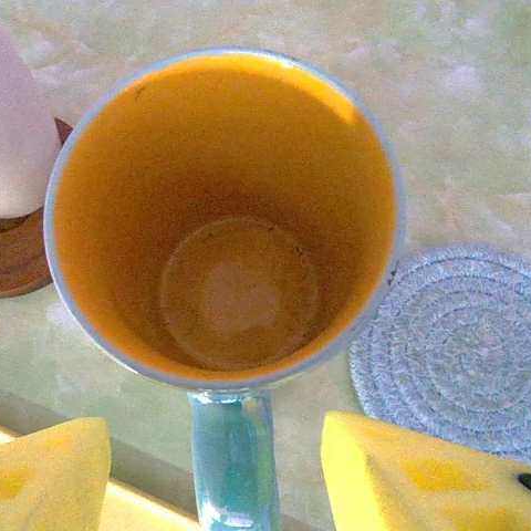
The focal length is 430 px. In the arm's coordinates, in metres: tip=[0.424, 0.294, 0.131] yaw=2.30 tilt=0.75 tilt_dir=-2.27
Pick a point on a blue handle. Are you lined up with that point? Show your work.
Blue handle: pixel (232, 428)
Where the gripper would land if lowered straight down: (218, 433)
Offset right in the image ≈ 0.003 m
Offset up in the image ≈ 0.001 m
Image right, in the arm's axes = (cos(yaw), sin(yaw)) = (cos(2.30), sin(2.30)) = (-0.666, 0.746)
Image up, in the arm's axes = (-sin(yaw), cos(yaw)) = (-0.746, -0.666)
Move = offset right * image right + offset up * image up = 0.003 * (-0.666, 0.746) + 0.001 * (-0.746, -0.666) = (-0.003, 0.002) m
Target = tip + move = (0.424, 0.294) + (-0.003, 0.002) = (0.421, 0.296) m
Distance to move = sqrt((-0.003)^2 + 0.002^2) = 0.004 m
Lined up (within 0.02 m)? 0.004 < 0.02, so yes
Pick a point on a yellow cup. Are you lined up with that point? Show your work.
Yellow cup: pixel (242, 138)
Where the gripper would land if lowered straight down: (218, 433)
Offset right in the image ≈ 0.008 m
Offset up in the image ≈ 0.085 m
Image right, in the arm's axes = (cos(yaw), sin(yaw)) = (cos(2.30), sin(2.30)) = (-0.666, 0.746)
Image up, in the arm's axes = (-sin(yaw), cos(yaw)) = (-0.746, -0.666)
Move = offset right * image right + offset up * image up = 0.008 * (-0.666, 0.746) + 0.085 * (-0.746, -0.666) = (-0.069, -0.051) m
Target = tip + move = (0.424, 0.294) + (-0.069, -0.051) = (0.355, 0.243) m
Distance to move = sqrt((-0.069)^2 + (-0.051)^2) = 0.086 m
Lined up (within 0.02 m)? 0.086 >= 0.02, so no
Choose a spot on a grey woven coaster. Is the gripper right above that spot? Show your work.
Grey woven coaster: pixel (454, 362)
Where the gripper would land if lowered straight down: (218, 433)
Offset right in the image ≈ 0.093 m
Offset up in the image ≈ 0.022 m
Image right, in the arm's axes = (cos(yaw), sin(yaw)) = (cos(2.30), sin(2.30)) = (-0.666, 0.746)
Image up, in the arm's axes = (-sin(yaw), cos(yaw)) = (-0.746, -0.666)
Move = offset right * image right + offset up * image up = 0.093 * (-0.666, 0.746) + 0.022 * (-0.746, -0.666) = (-0.078, 0.055) m
Target = tip + move = (0.424, 0.294) + (-0.078, 0.055) = (0.346, 0.349) m
Distance to move = sqrt((-0.078)^2 + 0.055^2) = 0.095 m
Lined up (within 0.02 m)? 0.095 >= 0.02, so no
